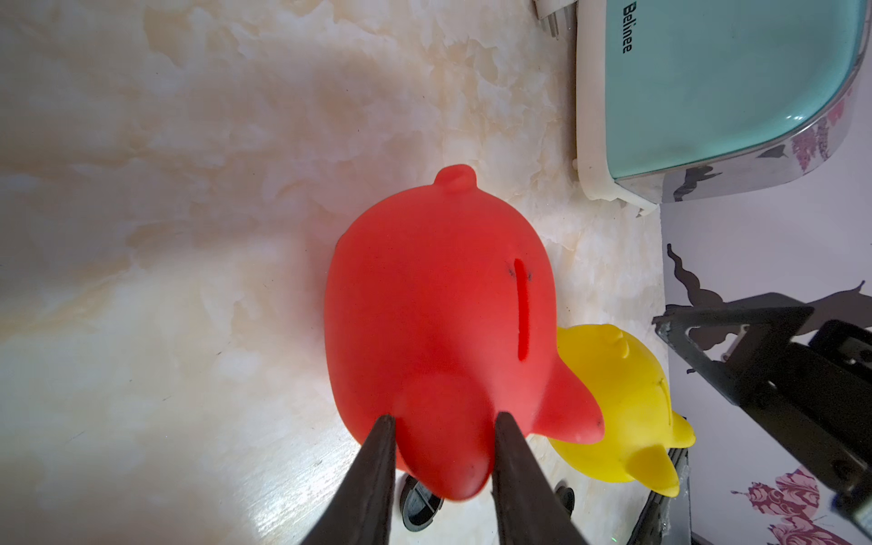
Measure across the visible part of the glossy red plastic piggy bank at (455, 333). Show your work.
Actual size ≈ 8.8 cm
Edges: (332, 389), (554, 289)
Apparent size = √((554 - 332)² + (389 - 289)²) = 243 px
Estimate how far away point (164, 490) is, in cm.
12.5
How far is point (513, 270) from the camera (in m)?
0.100
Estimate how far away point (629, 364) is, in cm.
22.7
